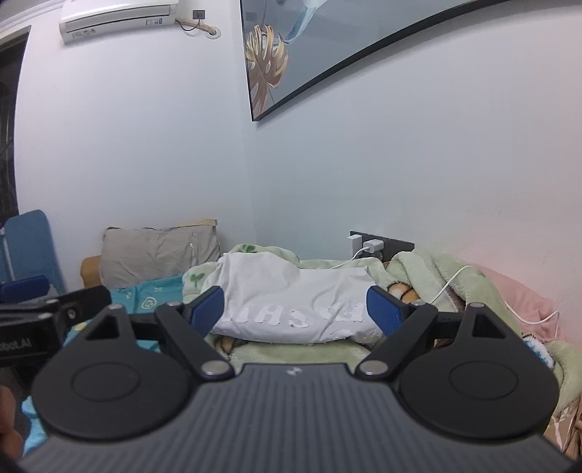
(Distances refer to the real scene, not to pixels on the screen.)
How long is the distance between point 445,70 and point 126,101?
65.34 inches

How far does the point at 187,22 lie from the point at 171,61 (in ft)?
1.13

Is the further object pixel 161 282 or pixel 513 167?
pixel 161 282

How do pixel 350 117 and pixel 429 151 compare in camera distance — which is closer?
pixel 429 151

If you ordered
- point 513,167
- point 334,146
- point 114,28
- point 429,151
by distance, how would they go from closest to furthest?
point 513,167, point 429,151, point 334,146, point 114,28

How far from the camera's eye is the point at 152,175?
1.42 metres

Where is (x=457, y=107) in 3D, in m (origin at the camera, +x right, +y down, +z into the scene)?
(0.341, -0.251, 0.455)

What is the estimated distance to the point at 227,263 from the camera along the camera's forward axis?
49.1 centimetres

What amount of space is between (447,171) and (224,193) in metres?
1.36

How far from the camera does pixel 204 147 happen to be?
155.0 centimetres

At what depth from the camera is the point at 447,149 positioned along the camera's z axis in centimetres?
50.7

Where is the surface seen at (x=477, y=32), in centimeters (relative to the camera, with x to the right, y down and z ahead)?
(36.8, -39.2, 34.2)

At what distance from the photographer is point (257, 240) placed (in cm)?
171.0

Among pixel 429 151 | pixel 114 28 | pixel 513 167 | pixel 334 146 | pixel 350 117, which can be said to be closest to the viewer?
pixel 513 167

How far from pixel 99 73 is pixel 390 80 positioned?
171.0cm

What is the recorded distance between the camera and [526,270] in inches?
14.70

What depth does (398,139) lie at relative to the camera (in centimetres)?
62.7

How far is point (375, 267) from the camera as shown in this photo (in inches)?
21.33

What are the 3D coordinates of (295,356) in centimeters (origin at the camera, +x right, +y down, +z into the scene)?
(-0.1, 17.4, 33.2)

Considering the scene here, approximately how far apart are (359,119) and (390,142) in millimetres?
134

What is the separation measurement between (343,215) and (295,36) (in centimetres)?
70.6

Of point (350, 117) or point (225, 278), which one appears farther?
point (350, 117)

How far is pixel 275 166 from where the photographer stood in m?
1.28
